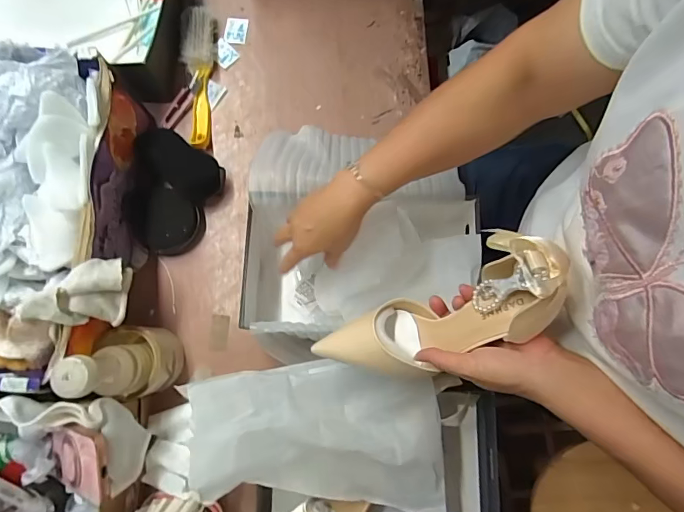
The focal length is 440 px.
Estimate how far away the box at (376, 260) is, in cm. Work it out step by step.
Opposite edges: (245, 268), (479, 268)
Physical size across the view ≈ 30.2 cm
Apparent size = 479 - 245 = 234 px
Depth = focal length · physical size / apparent size = 440 · 30.2 / 234 = 56.8 cm
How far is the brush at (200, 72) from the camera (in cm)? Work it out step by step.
Opposite edges: (200, 5), (199, 149)
Physical size across the view ≈ 22.2 cm
Apparent size = √((200 - 199)² + (149 - 5)²) = 144 px
Depth = focal length · physical size / apparent size = 440 · 22.2 / 144 = 67.8 cm
